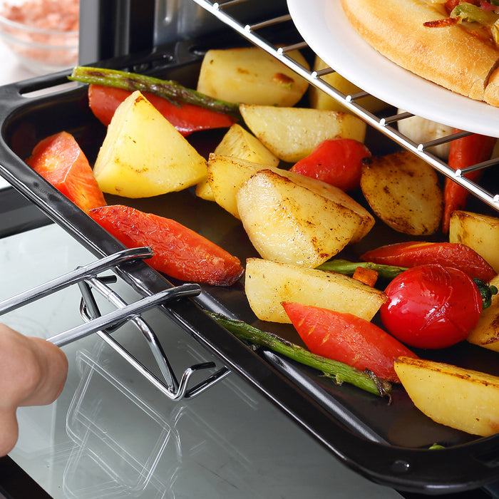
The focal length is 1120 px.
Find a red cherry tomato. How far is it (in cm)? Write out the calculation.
Location: (431, 306)
Opposite edges: (380, 313), (481, 300)
Size in pixels = √((481 - 380)² + (313 - 300)²) = 102 px
Actual size ≈ 3.9 cm
Distance from the camera = focal length × actual size / size in pixels = 1120 × 3.9 / 102 = 42.8 cm
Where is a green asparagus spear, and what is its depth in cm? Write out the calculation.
Location: (305, 356)
Opposite edges: (207, 313), (389, 393)
Size in pixels = √((389 - 207)² + (393 - 313)²) = 199 px
Actual size ≈ 7.4 cm
Distance from the camera = focal length × actual size / size in pixels = 1120 × 7.4 / 199 = 41.6 cm
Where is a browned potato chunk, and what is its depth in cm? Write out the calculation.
Location: (306, 291)
Opposite edges: (244, 284), (386, 299)
Size in pixels = √((386 - 244)² + (299 - 284)²) = 143 px
Actual size ≈ 5.5 cm
Distance from the camera = focal length × actual size / size in pixels = 1120 × 5.5 / 143 = 43.1 cm
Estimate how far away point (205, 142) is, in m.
0.55
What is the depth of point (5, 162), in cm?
48.5
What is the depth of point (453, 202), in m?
0.50
